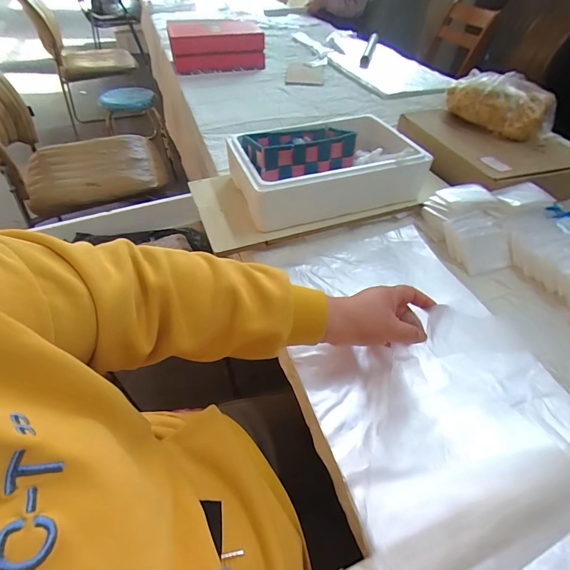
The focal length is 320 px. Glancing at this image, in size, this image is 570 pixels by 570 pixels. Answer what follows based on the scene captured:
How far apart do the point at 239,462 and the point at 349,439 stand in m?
0.126

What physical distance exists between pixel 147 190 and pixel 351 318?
89.4 cm

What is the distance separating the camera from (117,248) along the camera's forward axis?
0.969 feet

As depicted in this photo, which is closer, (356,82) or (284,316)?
(284,316)

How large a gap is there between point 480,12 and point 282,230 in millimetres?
1703

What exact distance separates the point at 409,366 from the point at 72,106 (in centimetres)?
251.7

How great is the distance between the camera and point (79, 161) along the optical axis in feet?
3.477

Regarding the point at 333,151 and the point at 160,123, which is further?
the point at 160,123

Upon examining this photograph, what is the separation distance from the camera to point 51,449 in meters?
0.164

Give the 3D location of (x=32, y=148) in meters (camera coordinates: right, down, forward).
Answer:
(-0.855, -0.463, 1.095)

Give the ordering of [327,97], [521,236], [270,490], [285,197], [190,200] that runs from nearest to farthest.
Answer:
[270,490] < [521,236] < [285,197] < [190,200] < [327,97]

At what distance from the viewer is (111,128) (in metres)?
1.945

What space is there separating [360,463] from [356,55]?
133.6 cm

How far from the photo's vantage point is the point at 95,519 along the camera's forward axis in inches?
6.62

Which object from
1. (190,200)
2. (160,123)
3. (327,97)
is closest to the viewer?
(190,200)

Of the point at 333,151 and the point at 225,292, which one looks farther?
the point at 333,151

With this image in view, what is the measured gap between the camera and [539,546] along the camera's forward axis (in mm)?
285

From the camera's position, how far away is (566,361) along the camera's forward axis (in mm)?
435

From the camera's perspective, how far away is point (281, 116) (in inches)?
35.70

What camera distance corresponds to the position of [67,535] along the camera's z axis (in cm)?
15.6

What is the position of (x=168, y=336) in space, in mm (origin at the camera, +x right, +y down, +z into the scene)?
(-113, 50, 311)

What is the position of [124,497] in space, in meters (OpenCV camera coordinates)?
(-0.094, 0.125, 0.185)

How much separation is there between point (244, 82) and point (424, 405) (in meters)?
1.143
